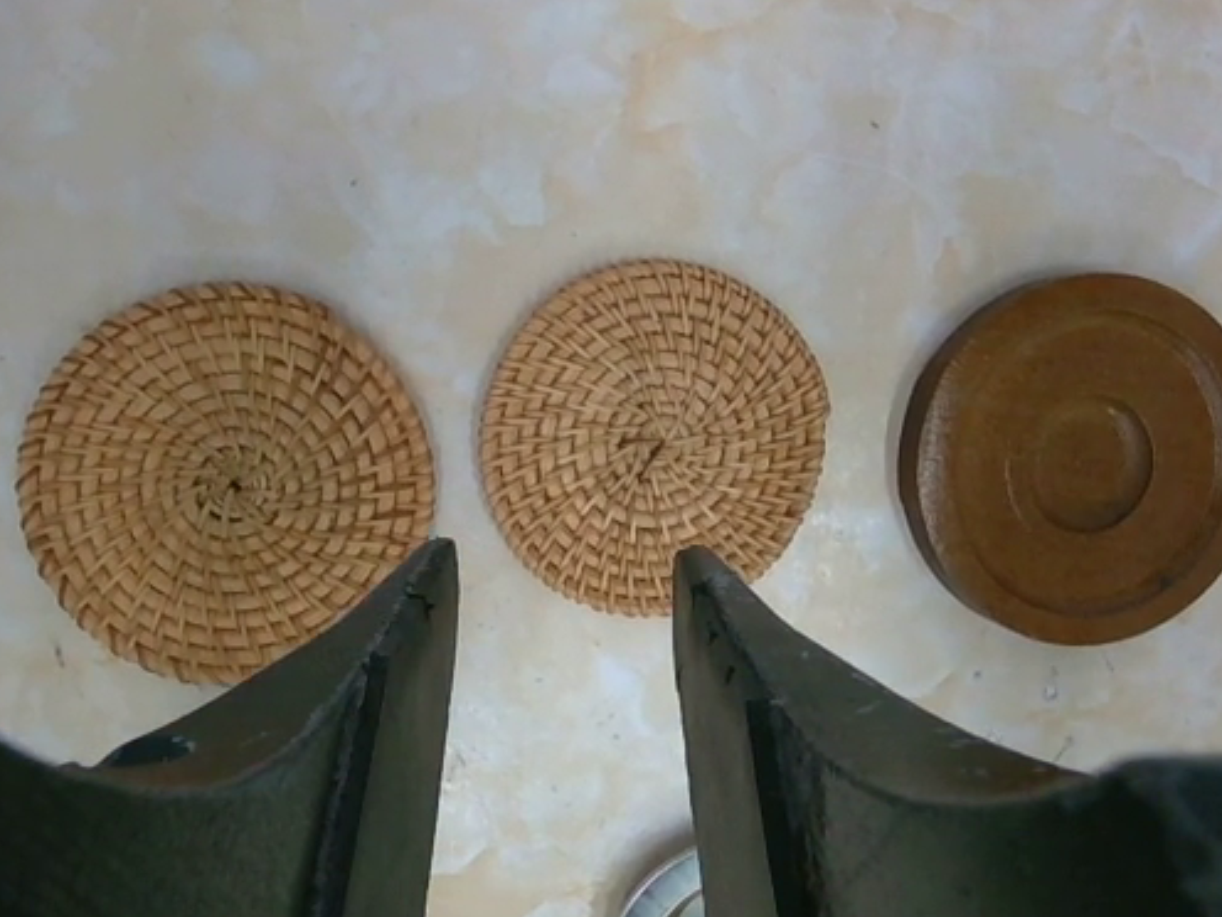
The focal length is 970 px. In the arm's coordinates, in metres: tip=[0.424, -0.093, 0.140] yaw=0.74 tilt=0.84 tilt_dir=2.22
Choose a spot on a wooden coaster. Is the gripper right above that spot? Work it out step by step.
Wooden coaster: at (1080, 459)
Going straight down, the gripper lands at: (528, 501)
Error right in the image ≈ 0.163 m
Error up in the image ≈ 0.010 m
Image right, in the arm's axes = (cos(yaw), sin(yaw)) = (cos(0.74), sin(0.74)) = (0.738, 0.674)
Image up, in the arm's axes = (-sin(yaw), cos(yaw)) = (-0.674, 0.738)
Move = error right · image right + error up · image up = 0.163 · (0.738, 0.674) + 0.010 · (-0.674, 0.738) = (0.114, 0.117) m
New position = tip + move = (0.424, -0.093) + (0.114, 0.117) = (0.538, 0.024) m
Distance to move = √(0.114² + 0.117²) = 0.163 m
Lined up (within 0.02 m)? 0.163 ≥ 0.02, so no
